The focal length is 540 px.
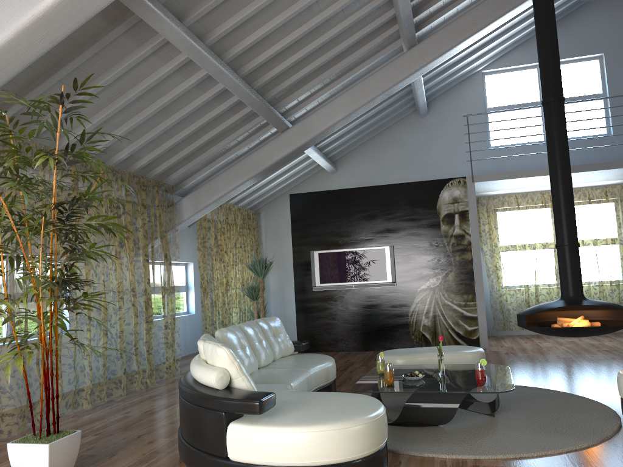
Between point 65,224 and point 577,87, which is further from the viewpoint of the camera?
point 577,87

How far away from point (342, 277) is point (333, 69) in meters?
3.25

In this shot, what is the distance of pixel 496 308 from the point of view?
1404cm

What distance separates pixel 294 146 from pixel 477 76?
15.0ft

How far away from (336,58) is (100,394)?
6.30 metres

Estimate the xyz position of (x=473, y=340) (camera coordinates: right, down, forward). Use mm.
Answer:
(2423, 1596, 8064)

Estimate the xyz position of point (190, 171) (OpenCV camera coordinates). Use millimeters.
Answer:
(-1730, -880, 7689)

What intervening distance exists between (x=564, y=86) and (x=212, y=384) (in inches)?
353

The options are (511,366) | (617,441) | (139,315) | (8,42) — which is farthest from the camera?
(139,315)

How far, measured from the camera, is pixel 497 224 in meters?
14.7

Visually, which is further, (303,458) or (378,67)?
(378,67)

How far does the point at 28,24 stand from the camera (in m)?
3.19

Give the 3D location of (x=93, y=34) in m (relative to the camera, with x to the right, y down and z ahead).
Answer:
(-1.76, -1.60, 4.35)

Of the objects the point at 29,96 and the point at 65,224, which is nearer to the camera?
the point at 65,224

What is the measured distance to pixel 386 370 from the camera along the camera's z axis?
4.16 m

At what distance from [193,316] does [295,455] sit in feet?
23.2

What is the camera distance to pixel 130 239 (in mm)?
13324

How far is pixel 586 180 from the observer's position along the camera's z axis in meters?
8.67

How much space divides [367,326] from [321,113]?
339 centimetres

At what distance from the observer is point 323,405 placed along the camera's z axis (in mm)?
3281

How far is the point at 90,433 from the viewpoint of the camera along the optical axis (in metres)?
4.42

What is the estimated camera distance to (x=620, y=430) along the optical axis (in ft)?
12.2

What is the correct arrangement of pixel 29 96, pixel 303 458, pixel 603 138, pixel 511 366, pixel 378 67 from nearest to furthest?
pixel 303 458
pixel 29 96
pixel 511 366
pixel 378 67
pixel 603 138
